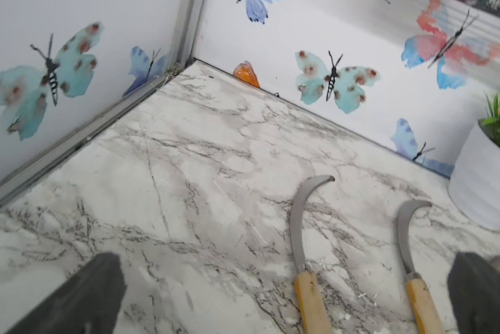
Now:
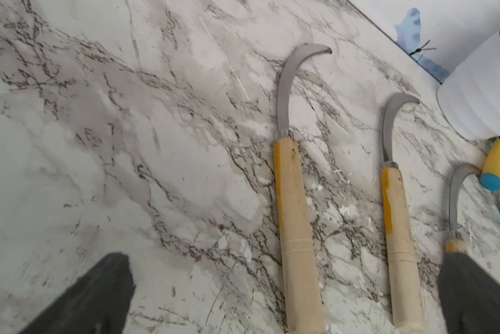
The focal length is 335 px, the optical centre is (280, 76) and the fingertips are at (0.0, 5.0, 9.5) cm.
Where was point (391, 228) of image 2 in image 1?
out of view
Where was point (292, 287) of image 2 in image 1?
out of view
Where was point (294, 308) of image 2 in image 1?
out of view
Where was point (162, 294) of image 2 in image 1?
out of view
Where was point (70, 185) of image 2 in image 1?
out of view
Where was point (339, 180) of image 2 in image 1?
[365, 305]
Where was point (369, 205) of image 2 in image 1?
[402, 325]
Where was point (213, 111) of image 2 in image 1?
[235, 262]
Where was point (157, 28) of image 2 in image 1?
[181, 200]
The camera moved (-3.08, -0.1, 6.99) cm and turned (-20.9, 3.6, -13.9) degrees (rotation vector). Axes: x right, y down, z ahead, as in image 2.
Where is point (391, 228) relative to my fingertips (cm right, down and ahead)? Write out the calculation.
In image 1: out of view, so can't triangulate
Depth by eye ≈ 29.6 cm
Right of the camera ≈ 9.8 cm
Down from the camera ≈ 12.5 cm
Offset = (right, down, depth) − fingertips = (9.8, 12.5, 29.6) − (0.0, 5.0, 9.5) = (9.8, 7.5, 20.1) cm
Between the fingers? no
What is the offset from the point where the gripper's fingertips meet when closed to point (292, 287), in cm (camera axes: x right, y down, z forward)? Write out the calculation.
In image 1: out of view, so can't triangulate
Depth by eye ≈ 21.9 cm
Right of the camera ≈ 0.8 cm
Down from the camera ≈ 12.9 cm
Offset = (right, down, depth) − fingertips = (0.8, 12.9, 21.9) − (0.0, 5.0, 9.5) = (0.8, 7.9, 12.4) cm
Between the fingers? no
